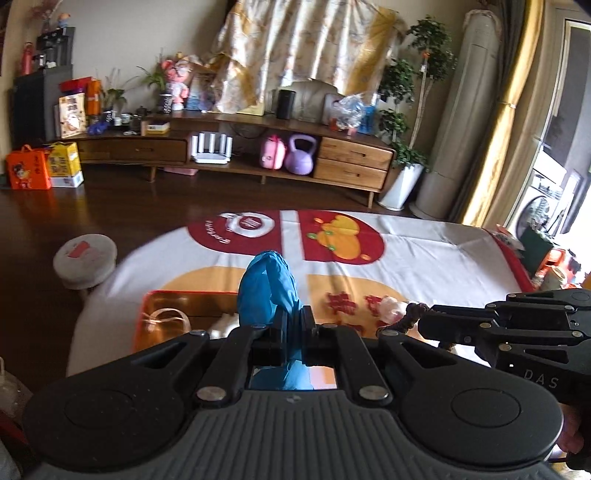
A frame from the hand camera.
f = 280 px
- Measured from the camera, is the surface at (125, 182) farther than the surface at (78, 239)?
- yes
- Measured from the camera, is the surface at (284, 288) farther than the surface at (296, 193)?
- no
- Estimate how far from the lens the surface at (182, 136) is. Give it in m.
- about 1.6m
